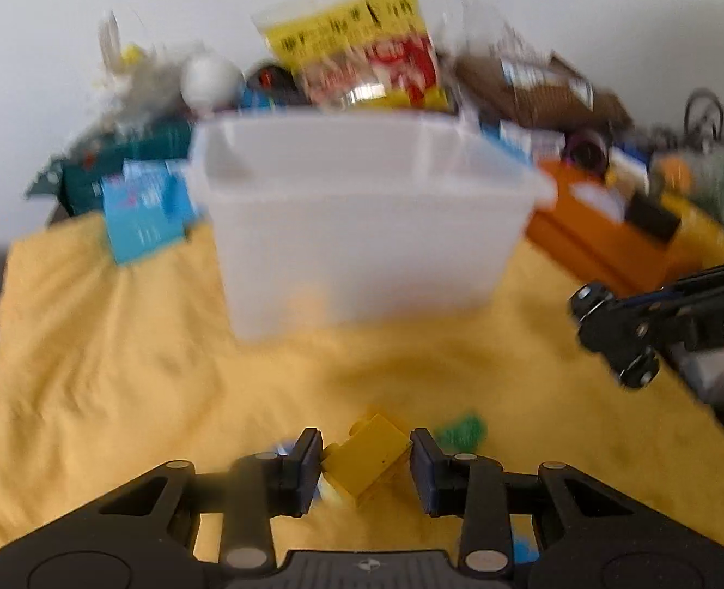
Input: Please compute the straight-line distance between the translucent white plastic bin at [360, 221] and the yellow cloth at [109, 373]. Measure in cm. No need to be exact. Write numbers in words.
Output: twenty-two centimetres
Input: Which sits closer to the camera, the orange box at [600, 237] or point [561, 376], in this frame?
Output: point [561, 376]
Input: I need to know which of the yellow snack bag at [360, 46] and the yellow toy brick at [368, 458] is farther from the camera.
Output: the yellow snack bag
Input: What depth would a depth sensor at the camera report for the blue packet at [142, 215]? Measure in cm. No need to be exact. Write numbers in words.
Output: thirty-seven centimetres
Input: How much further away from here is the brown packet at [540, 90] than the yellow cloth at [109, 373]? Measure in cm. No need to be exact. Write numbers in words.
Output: twenty-three centimetres
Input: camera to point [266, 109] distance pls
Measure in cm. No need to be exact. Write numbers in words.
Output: fifty-three centimetres
